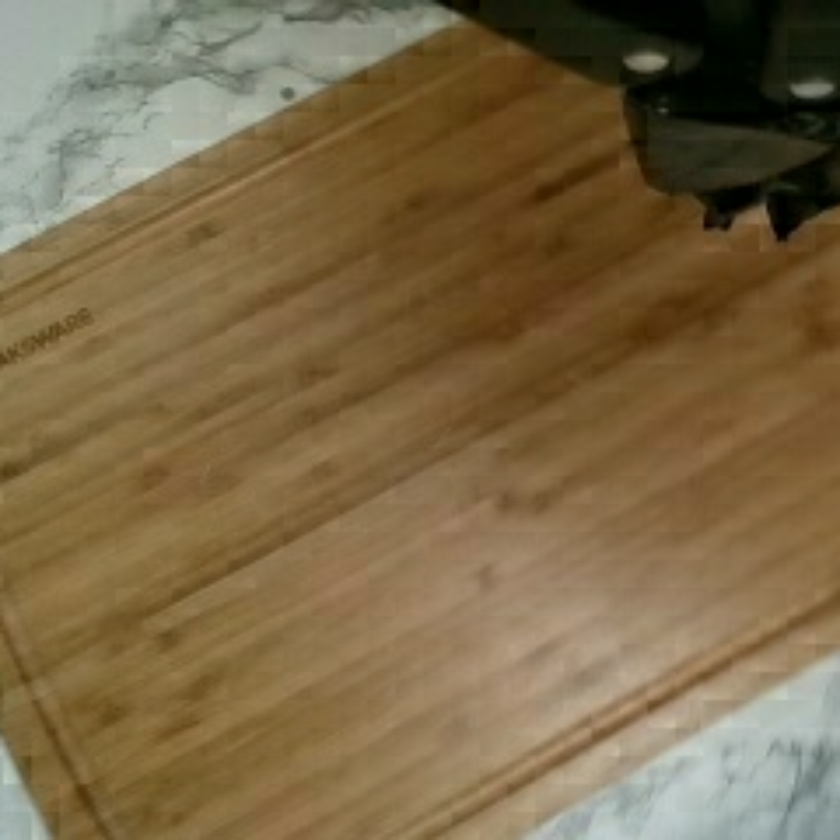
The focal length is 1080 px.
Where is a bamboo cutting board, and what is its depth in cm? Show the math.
Pixel: (428, 463)
Endpoints: (302, 105), (632, 765)
Size in pixels = sqrt((632 - 302)^2 + (765 - 105)^2) = 738 px
True size ≈ 29.7 cm
Distance from the camera = focal length * true size / size in pixels = 1080 * 29.7 / 738 = 43.5 cm
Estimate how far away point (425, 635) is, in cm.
41.0
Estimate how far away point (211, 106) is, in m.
0.469
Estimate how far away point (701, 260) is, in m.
0.439
